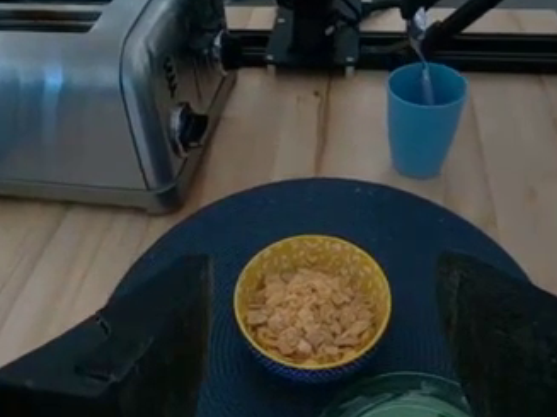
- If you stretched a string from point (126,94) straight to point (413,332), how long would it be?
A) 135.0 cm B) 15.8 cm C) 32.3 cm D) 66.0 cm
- C)
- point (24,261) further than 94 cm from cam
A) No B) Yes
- A)
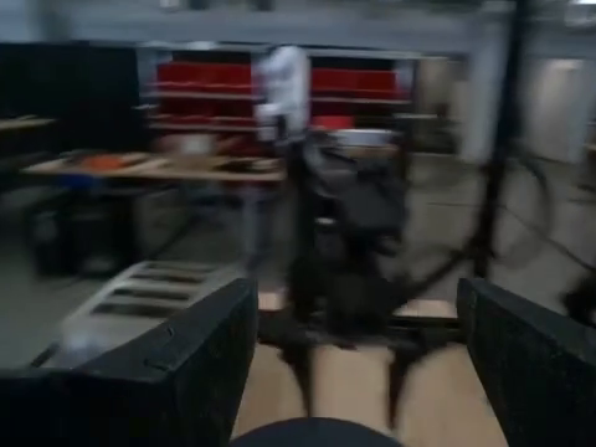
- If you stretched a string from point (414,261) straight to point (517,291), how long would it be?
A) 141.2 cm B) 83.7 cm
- B)
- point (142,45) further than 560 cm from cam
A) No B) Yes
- A)
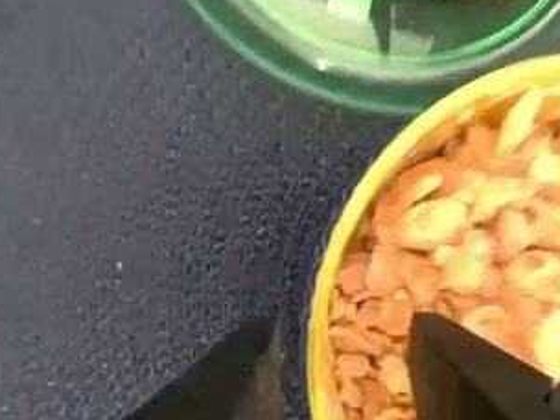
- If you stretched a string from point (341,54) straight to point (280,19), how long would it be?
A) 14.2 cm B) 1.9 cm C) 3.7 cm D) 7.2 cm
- B)
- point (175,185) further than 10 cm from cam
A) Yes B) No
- A)
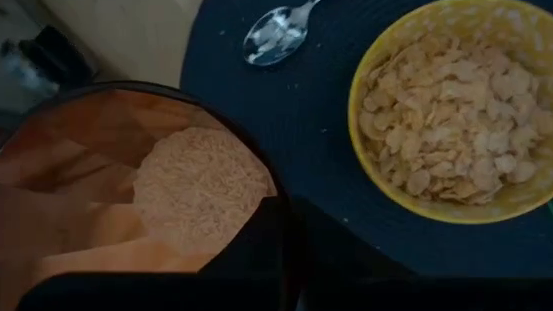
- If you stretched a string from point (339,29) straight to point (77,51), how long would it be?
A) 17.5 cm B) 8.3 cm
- A)
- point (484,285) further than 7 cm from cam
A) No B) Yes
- A)
